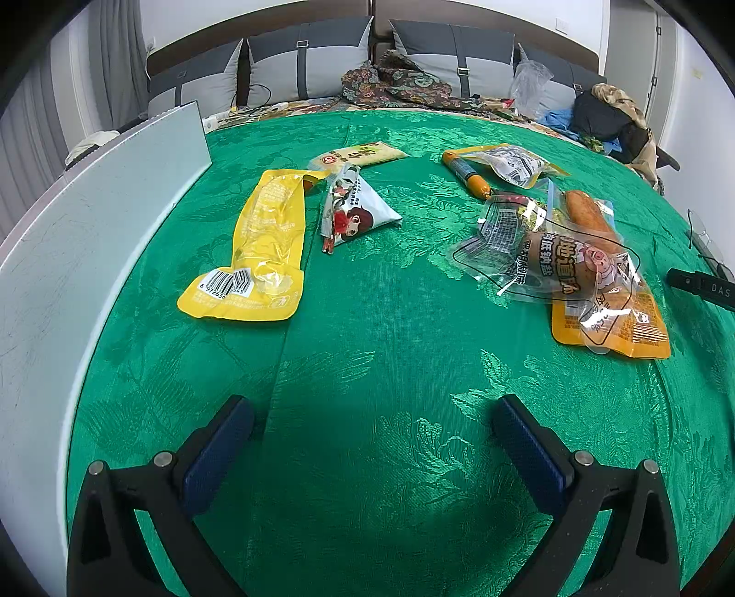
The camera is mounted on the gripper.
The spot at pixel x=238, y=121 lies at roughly 76.0 centimetres from the camera.
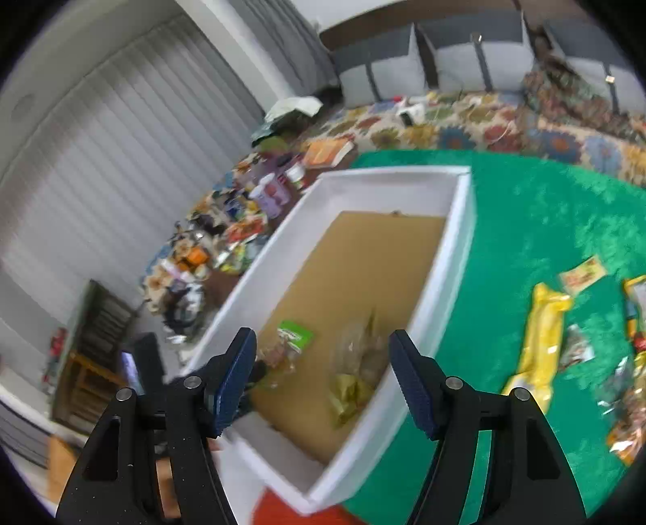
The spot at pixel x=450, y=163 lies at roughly 49.9 centimetres from the camera.
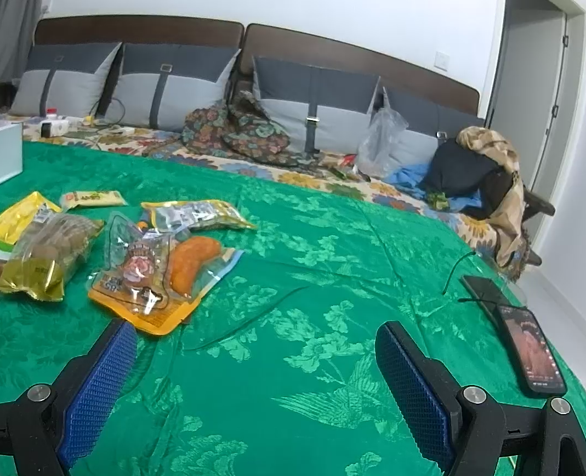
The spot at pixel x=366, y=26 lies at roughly 146.7 centimetres from the camera.
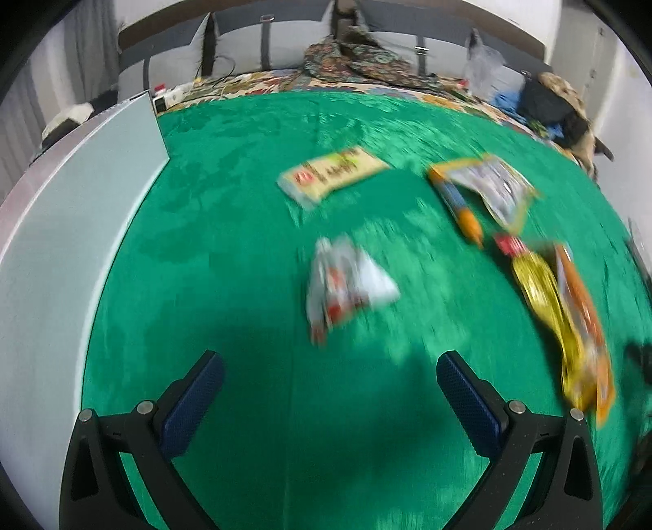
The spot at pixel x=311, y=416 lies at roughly 11.3 centimetres from the camera.
